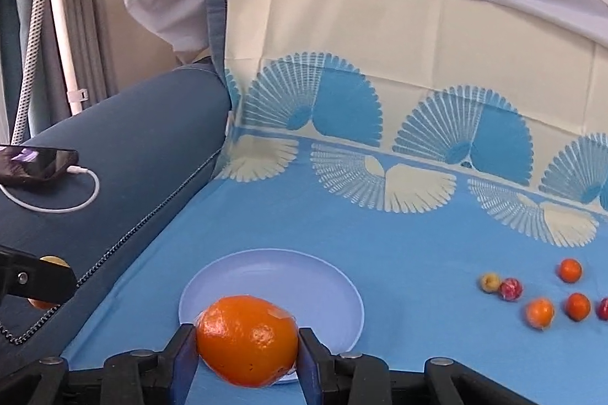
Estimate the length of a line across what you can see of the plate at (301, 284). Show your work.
Actual span ≈ 19.8 cm
Opposite edges: (193, 278), (364, 311)
Span in pixels = √((364 − 193)² + (311 − 278)²) = 174 px
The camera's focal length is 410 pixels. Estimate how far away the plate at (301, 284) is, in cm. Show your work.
Depth = focal length × actual span ÷ span in pixels = 410 × 19.8 ÷ 174 = 46.7 cm
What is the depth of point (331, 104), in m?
0.721
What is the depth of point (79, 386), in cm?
8.7
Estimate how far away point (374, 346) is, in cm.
41.7
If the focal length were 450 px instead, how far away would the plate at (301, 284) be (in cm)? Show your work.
Depth = focal length × actual span ÷ span in pixels = 450 × 19.8 ÷ 174 = 51.2 cm
